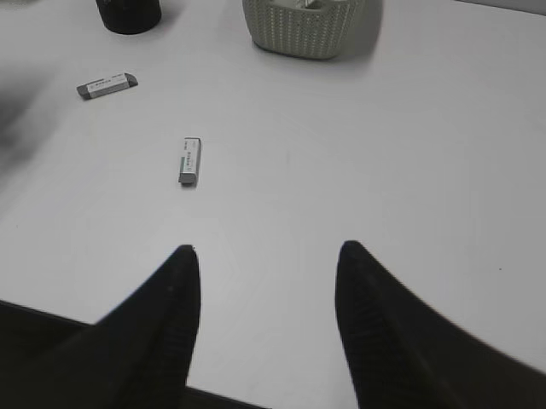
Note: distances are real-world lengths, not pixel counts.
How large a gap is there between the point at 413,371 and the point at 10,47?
0.601 meters

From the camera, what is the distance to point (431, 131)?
459 millimetres

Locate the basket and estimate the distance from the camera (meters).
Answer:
[300,25], 0.475 meters

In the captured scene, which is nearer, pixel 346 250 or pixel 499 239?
pixel 346 250

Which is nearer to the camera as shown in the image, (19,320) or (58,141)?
(19,320)

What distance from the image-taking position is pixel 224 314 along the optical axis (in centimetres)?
33.7

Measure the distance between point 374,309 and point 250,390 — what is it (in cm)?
25.4

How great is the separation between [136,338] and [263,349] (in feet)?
0.879

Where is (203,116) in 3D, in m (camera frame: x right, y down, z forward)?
(-0.078, -0.080, 0.461)

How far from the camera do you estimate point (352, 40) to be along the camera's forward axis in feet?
1.791

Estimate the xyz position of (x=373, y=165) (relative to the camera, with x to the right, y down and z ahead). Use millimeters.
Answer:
(101, -24, 430)

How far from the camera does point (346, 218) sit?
1.288 feet

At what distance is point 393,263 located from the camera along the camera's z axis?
0.368m

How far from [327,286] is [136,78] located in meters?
0.325

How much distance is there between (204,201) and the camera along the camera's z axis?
398 millimetres

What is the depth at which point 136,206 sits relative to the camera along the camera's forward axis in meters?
0.392

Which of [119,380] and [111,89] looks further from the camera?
[111,89]

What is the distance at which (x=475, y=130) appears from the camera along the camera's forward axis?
0.462 metres
